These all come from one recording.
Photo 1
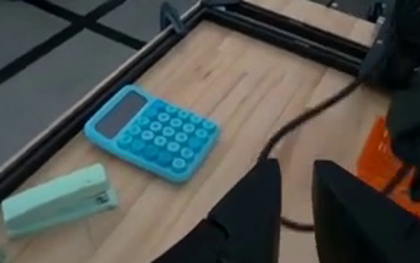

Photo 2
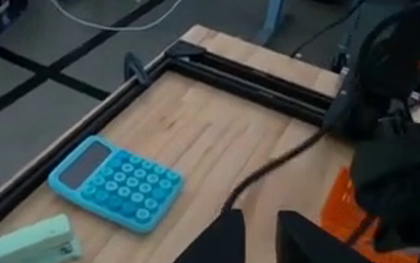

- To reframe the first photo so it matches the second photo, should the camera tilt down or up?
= up
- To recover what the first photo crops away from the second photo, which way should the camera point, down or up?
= up
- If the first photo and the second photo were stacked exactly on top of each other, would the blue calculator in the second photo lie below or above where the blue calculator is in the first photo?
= below
